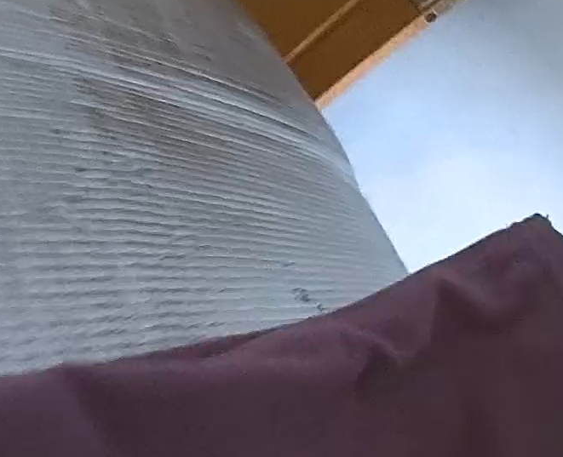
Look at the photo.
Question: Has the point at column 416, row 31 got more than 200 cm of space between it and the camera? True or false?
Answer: False.

